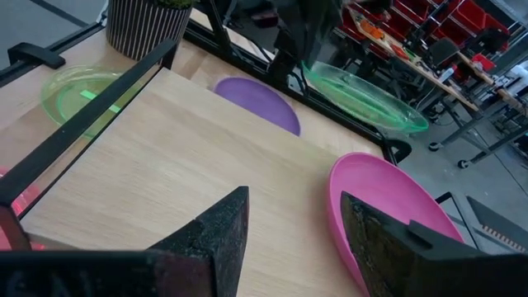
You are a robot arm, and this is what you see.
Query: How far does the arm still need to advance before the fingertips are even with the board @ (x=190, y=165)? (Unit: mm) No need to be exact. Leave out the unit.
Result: 93
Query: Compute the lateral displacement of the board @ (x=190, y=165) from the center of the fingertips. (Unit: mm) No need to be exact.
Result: 69 to the left
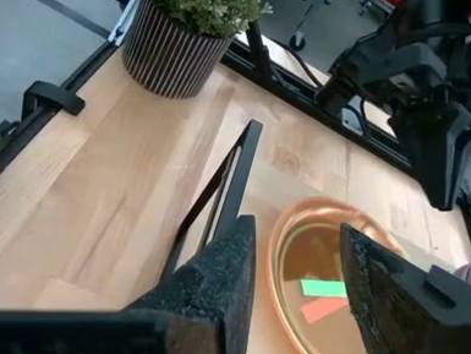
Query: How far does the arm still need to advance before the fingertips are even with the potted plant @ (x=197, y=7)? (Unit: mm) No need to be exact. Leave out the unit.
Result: 382
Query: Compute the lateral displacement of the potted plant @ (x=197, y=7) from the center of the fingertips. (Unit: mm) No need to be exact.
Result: 75 to the left
